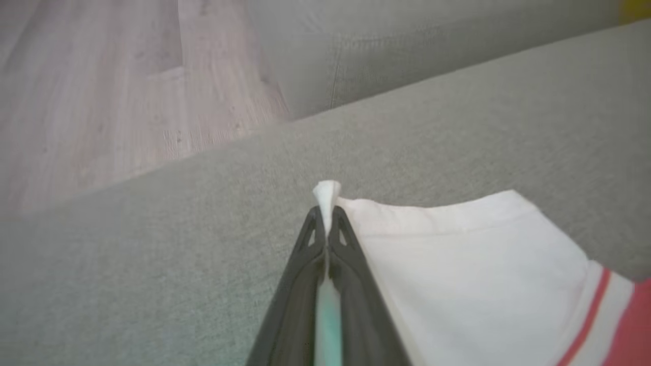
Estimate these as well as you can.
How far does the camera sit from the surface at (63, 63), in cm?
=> 87 centimeters
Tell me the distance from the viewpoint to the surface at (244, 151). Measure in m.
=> 0.18 meters
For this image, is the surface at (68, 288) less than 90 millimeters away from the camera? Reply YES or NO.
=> NO
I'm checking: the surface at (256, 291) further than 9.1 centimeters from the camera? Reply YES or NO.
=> YES
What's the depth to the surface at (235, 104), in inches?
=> 28 inches
